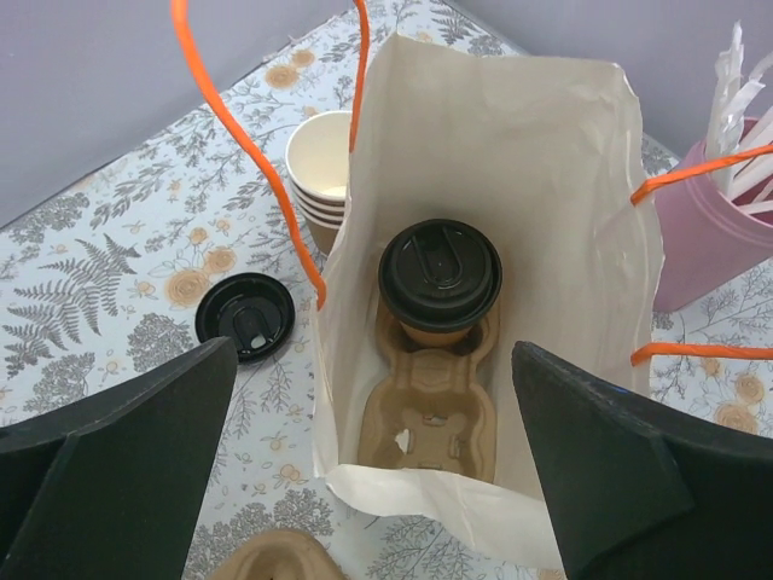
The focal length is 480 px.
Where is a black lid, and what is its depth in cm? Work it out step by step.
Location: (441, 268)
Endpoints: (378, 276), (500, 276)
Size in pixels = 500 − 378 = 122 px
Actual size ≈ 8.6 cm
Depth = focal length × actual size ÷ size in pixels = 480 × 8.6 ÷ 122 = 33.8 cm
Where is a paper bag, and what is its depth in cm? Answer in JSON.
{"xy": [519, 148], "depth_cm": 27.6}
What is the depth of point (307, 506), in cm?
38.9
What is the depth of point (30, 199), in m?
0.49
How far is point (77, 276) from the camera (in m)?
0.46
